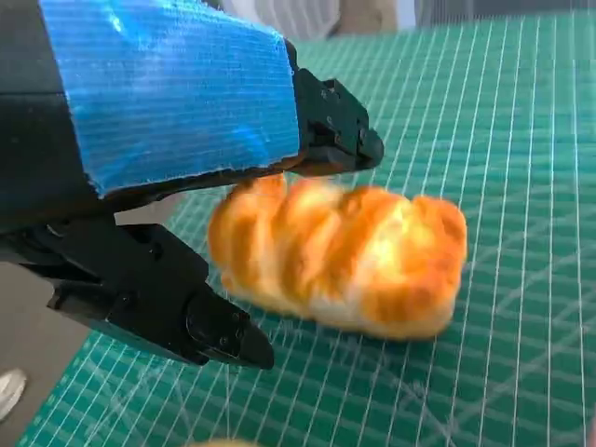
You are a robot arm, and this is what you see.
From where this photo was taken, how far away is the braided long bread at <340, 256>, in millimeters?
approx. 132mm
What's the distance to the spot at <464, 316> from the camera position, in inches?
approx. 5.9in
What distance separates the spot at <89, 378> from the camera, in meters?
approx. 0.186m
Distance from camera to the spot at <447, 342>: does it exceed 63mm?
yep
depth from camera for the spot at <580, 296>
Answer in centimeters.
approx. 14.1cm
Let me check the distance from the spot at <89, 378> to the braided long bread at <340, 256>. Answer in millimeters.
approx. 149mm
